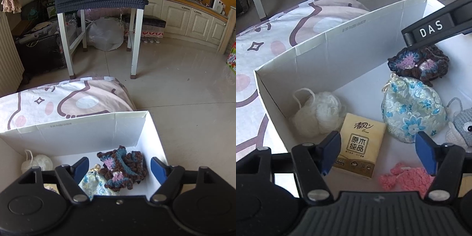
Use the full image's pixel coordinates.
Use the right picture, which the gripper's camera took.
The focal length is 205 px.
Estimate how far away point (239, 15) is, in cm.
65.7
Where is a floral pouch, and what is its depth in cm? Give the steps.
Pixel: (414, 110)
Edge pixels: (383, 95), (441, 129)
Apparent size = √((441 - 383)² + (129 - 95)²) = 67 px
Physical size ≈ 9.4 cm
Distance = focal length · physical size / apparent size = 205 · 9.4 / 67 = 28.8 cm
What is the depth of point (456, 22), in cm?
11.5
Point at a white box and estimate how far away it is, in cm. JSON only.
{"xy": [335, 41], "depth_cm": 23.6}
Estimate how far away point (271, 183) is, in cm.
6.1
